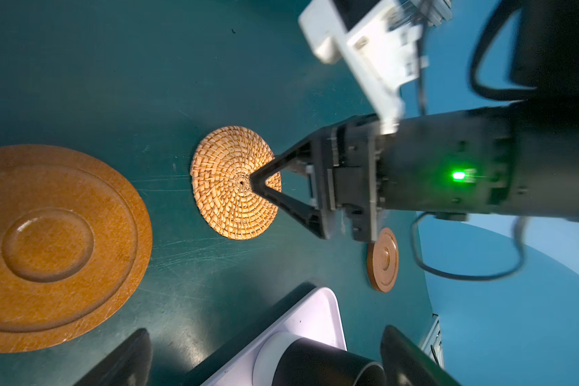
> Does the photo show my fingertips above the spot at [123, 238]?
no
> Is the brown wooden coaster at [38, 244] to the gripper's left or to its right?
left
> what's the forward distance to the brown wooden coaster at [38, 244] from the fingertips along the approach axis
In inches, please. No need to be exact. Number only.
2
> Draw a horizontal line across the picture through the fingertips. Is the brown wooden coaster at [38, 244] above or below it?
above
